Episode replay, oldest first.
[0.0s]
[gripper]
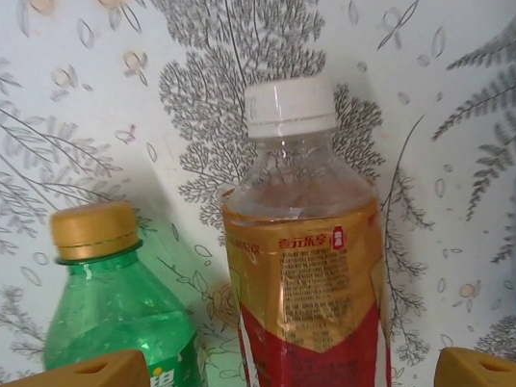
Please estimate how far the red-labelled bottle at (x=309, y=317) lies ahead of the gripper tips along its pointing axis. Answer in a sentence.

The axial distance from the jaws to the red-labelled bottle at (x=309, y=317) is 0.029 m.

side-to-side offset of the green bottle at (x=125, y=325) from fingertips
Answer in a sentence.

Measured sideways from the fingers, the position of the green bottle at (x=125, y=325) is 0.063 m left.

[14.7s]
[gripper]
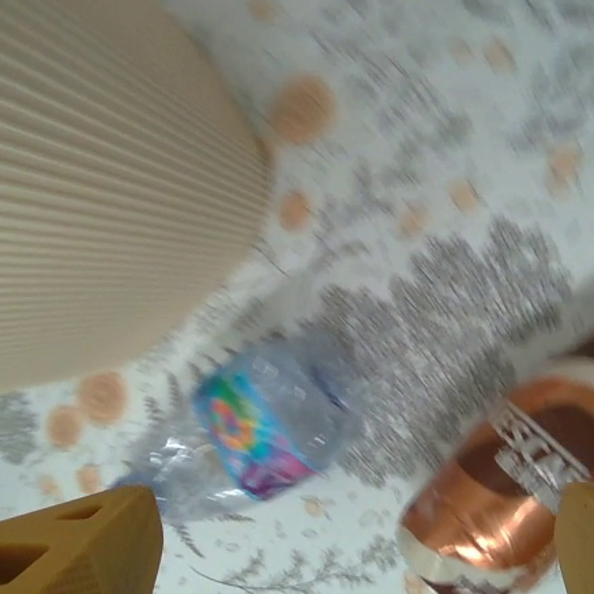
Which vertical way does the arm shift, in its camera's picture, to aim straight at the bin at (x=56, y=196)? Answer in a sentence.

For pointing at the bin at (x=56, y=196), the required shift in the wrist image is up.

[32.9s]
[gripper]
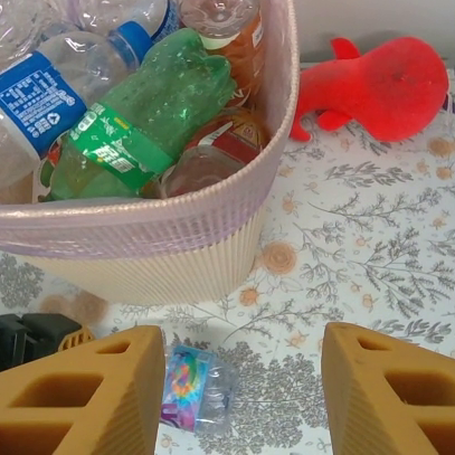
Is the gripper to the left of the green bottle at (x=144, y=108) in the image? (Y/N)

N.

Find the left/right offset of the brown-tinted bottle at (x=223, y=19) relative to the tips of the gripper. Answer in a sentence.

Measured sideways from the fingers, the position of the brown-tinted bottle at (x=223, y=19) is 0.013 m left.

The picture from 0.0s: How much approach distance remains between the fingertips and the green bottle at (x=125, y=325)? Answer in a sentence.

The fingertips would draw even with the green bottle at (x=125, y=325) after a forward move of 0.044 m.

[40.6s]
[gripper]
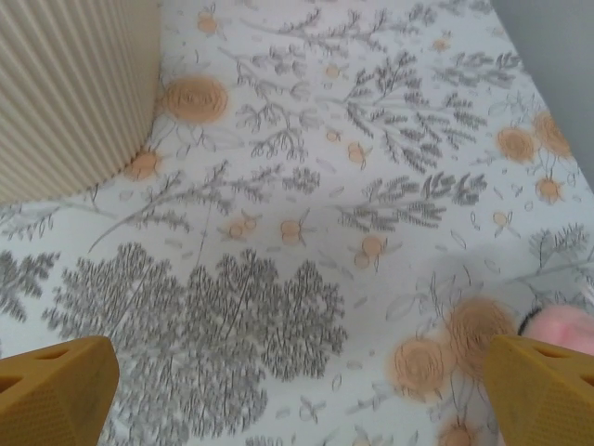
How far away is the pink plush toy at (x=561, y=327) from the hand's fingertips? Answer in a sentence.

The straight-line distance between the gripper tips and the pink plush toy at (x=561, y=327) is 0.111 m.

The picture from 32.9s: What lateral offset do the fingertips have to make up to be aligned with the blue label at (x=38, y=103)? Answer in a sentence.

In the left-right direction, the blue label at (x=38, y=103) is displaced from the claw by 0.124 m left.

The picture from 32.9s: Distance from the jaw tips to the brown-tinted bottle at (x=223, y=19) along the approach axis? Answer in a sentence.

Along the gripper's pointing direction, the brown-tinted bottle at (x=223, y=19) lies ahead of the fingertips by 0.251 m.

